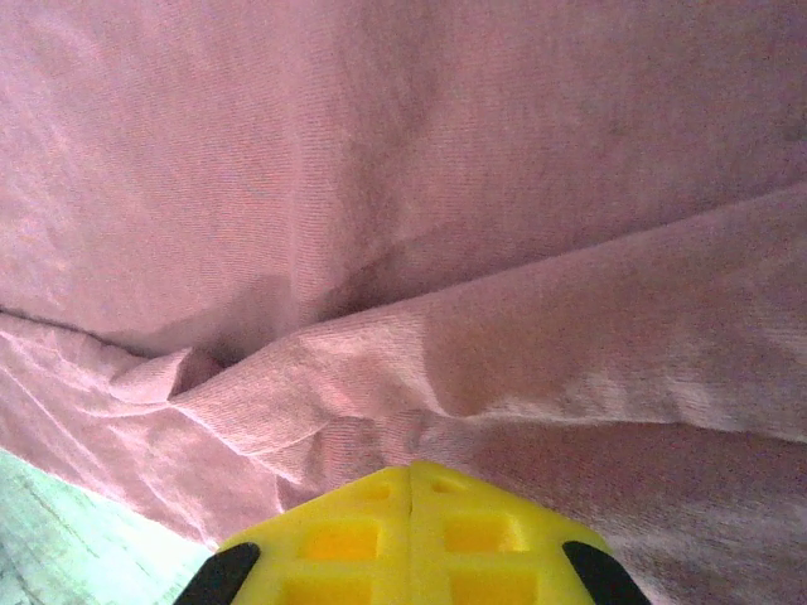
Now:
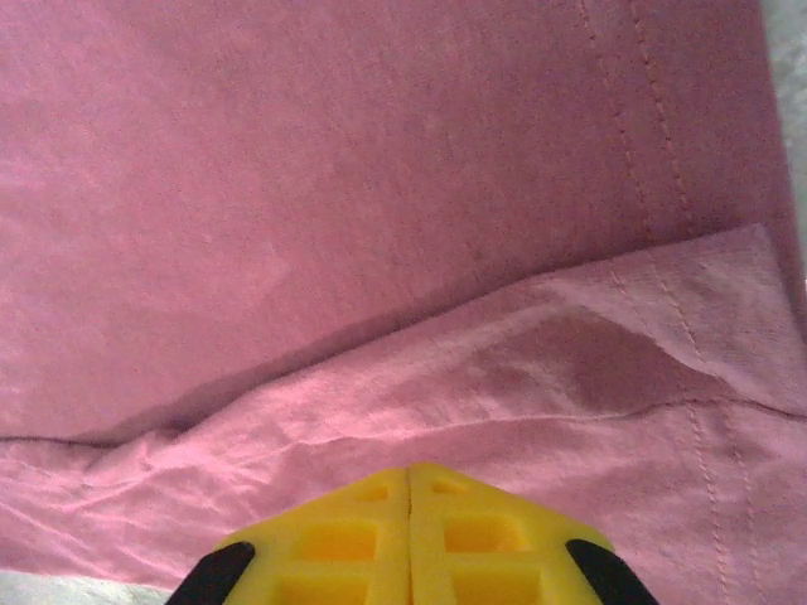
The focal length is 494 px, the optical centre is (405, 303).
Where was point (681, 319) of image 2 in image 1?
out of view
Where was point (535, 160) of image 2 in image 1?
out of view
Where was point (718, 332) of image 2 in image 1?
out of view
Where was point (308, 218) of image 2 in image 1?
hidden
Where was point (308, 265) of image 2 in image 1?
hidden
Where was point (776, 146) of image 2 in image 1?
out of view
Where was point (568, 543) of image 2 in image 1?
on the gripper
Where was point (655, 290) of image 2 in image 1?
out of view
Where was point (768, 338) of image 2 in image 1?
out of view
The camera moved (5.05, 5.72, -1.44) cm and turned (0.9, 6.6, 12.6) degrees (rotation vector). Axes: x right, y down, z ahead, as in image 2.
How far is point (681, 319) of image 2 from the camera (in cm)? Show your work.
Same point in image 1: out of view, so can't triangulate
Depth by eye ≈ 8.6 cm
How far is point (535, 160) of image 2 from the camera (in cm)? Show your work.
Same point in image 1: out of view, so can't triangulate
Depth by eye ≈ 8.6 cm
